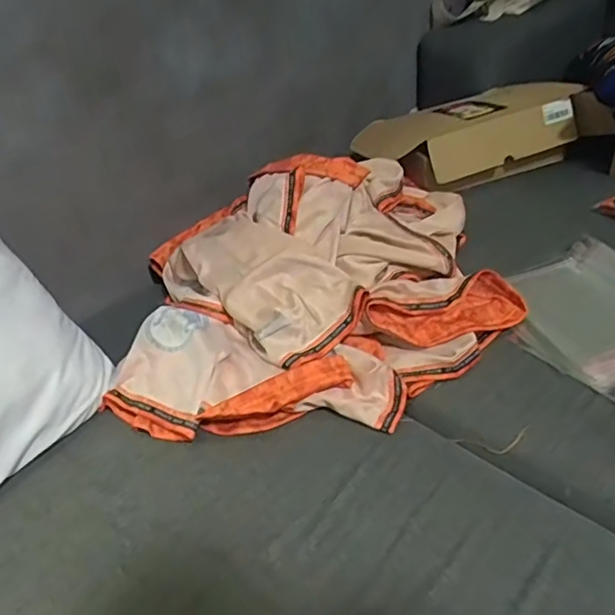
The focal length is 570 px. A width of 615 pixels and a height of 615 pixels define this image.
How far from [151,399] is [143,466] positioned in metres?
0.073

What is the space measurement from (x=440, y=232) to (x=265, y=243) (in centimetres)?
24.5

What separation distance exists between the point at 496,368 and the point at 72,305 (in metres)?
0.513

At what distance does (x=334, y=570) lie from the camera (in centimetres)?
45.7

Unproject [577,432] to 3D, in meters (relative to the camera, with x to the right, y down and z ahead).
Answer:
(0.256, 0.119, 0.537)

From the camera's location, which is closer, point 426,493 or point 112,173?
point 426,493

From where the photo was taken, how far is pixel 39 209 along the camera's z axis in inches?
27.27

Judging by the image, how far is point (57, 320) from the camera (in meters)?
0.616

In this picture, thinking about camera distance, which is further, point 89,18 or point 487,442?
point 89,18

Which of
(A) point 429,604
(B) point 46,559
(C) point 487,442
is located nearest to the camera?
(A) point 429,604

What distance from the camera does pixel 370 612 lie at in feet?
1.402

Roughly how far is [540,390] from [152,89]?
645 mm

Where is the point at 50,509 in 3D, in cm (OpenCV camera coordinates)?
(-24.0, 18.8, 53.1)

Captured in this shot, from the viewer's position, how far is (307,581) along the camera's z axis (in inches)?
17.82

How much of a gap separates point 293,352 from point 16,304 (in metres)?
0.286

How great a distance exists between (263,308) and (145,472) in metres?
0.219

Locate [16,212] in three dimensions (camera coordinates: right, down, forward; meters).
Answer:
(-0.344, -0.112, 0.674)

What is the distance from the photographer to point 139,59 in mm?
782

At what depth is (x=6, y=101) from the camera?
65.2 centimetres

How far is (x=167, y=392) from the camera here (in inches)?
23.75

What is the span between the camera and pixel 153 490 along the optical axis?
1.759ft

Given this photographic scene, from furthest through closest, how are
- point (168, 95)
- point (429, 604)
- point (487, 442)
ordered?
point (168, 95) → point (487, 442) → point (429, 604)

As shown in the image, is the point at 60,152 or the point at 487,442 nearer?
the point at 487,442
